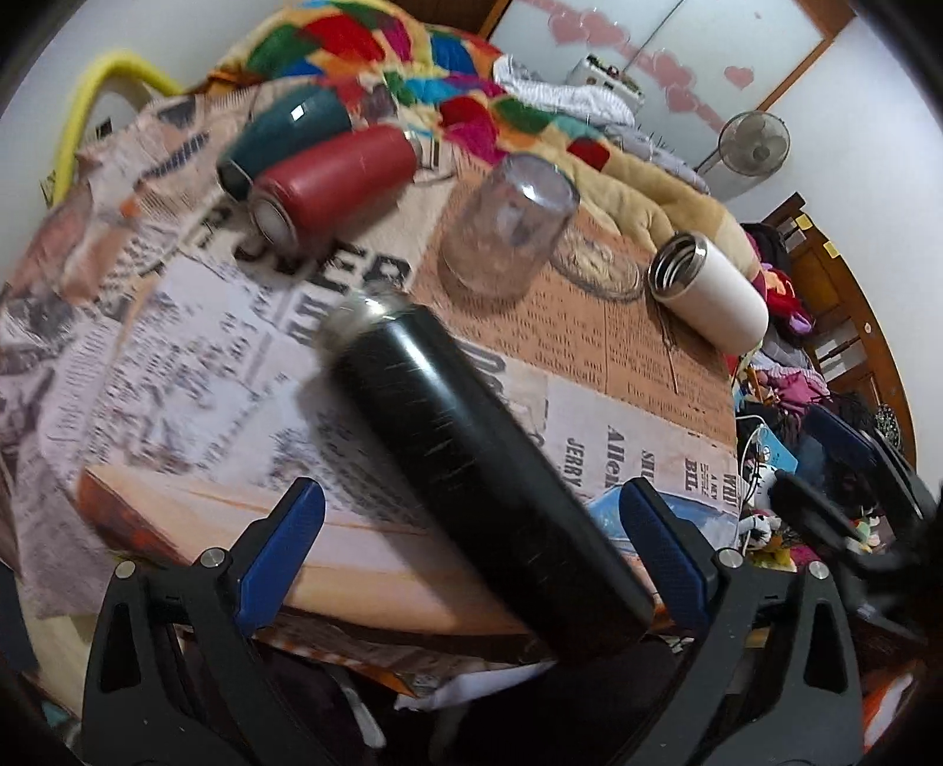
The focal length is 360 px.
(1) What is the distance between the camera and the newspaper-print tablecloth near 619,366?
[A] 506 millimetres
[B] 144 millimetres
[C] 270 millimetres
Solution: C
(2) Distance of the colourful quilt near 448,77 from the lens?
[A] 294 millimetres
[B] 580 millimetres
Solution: B
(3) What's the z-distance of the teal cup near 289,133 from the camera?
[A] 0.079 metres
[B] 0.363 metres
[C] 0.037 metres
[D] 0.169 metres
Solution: D
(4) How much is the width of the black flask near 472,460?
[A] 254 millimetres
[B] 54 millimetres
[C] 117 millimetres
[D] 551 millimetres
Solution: B
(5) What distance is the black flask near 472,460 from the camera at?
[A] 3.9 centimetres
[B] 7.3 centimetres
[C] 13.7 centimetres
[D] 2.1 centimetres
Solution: C
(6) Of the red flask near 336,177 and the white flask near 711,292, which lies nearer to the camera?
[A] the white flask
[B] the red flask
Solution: B
